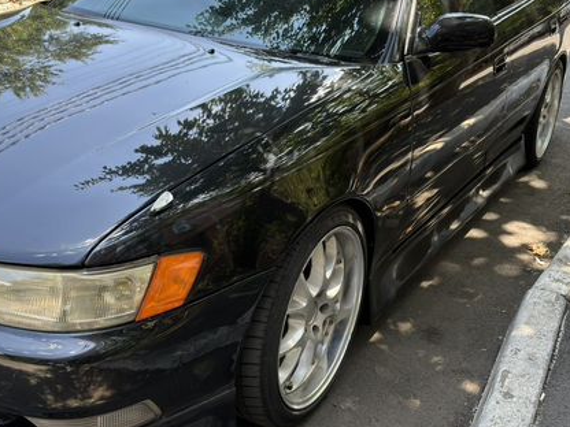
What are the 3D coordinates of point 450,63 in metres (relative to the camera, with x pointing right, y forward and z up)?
(0.71, 3.52, 0.65)

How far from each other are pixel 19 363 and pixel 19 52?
58.6 inches

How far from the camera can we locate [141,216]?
2.09 metres

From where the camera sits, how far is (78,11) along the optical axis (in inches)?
143

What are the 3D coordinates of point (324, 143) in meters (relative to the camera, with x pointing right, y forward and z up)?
(0.13, 2.65, 0.23)

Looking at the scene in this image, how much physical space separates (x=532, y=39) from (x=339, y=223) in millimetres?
2517

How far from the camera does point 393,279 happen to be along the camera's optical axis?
333 cm

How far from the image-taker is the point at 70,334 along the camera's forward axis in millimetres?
1996

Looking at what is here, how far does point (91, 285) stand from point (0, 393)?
0.35 meters

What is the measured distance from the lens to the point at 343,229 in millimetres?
2813

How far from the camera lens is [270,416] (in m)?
2.67

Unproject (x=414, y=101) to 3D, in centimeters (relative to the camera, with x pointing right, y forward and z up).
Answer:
(51, 319, 44)

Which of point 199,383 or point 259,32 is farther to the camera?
point 259,32

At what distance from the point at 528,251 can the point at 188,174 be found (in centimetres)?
280

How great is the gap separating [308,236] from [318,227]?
0.22 ft

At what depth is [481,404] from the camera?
3.05 metres

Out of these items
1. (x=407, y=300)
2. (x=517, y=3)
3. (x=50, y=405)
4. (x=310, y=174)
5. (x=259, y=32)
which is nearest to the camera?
(x=50, y=405)

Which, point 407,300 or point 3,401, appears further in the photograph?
point 407,300

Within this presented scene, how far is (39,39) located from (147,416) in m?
1.75

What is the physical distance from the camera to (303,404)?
2.87 m

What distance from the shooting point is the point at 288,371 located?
109 inches

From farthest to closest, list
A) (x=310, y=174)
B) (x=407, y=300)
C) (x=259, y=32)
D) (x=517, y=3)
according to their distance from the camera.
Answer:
(x=517, y=3) > (x=407, y=300) > (x=259, y=32) > (x=310, y=174)

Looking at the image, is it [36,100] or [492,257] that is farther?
[492,257]
